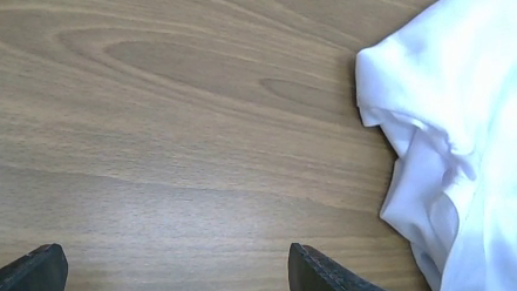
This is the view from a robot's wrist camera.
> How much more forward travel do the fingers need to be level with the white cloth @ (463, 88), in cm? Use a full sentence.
Measured along the approach axis, the fingertips are short of the white cloth @ (463, 88) by 17.6 centimetres.
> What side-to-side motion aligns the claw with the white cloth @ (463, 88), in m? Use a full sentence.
The TCP must translate sideways to align with the white cloth @ (463, 88), by 0.191 metres to the right.
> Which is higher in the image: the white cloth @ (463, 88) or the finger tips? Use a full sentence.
The white cloth @ (463, 88) is higher in the image.
